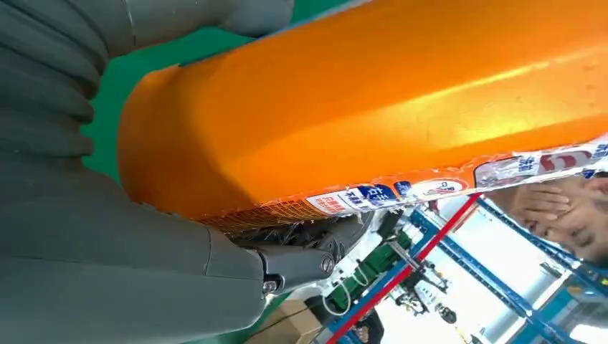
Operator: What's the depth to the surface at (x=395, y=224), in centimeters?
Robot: 110.3 cm
